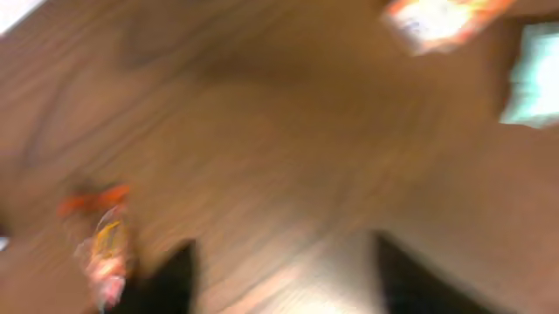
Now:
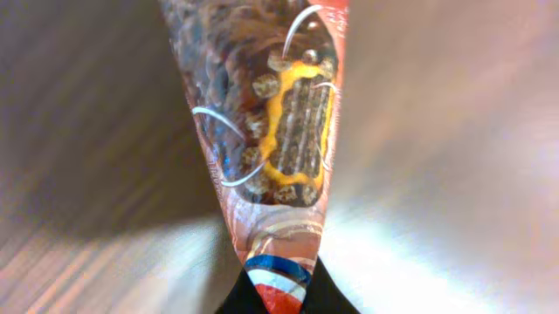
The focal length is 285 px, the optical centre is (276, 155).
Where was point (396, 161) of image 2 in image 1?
[388, 183]
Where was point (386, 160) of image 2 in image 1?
[383, 181]
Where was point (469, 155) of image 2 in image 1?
[432, 186]
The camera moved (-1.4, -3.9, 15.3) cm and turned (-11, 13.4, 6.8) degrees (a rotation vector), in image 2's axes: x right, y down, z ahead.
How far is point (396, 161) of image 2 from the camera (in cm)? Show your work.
Match in image 1: (388, 183)
Lens distortion: small
With the camera's turn undone = (388, 183) rotated by (11, -13.4, -6.8) degrees = (316, 119)
Disparity in x = 316 - 396 = -80 px
Pixels from centre = 316 - 276 = 40 px
Depth = (focal length · move right - pixels from centre · move ahead) / disparity = (285 · (-1.4) - 40 · 15.3) / (-80) = (-399 - 612) / (-80) = -1011 / (-80) = 12.6 cm
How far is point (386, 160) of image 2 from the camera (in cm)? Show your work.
Match in image 1: (383, 181)
Lens distortion: small
With the camera's turn undone = (383, 181) rotated by (11, -13.4, -6.8) degrees = (311, 118)
Disparity in x = 311 - 386 = -75 px
Pixels from centre = 311 - 276 = 35 px
Depth = (focal length · move right - pixels from centre · move ahead) / disparity = (285 · (-1.4) - 35 · 15.3) / (-75) = (-399 - 535.5) / (-75) = -934.5 / (-75) = 12.5 cm
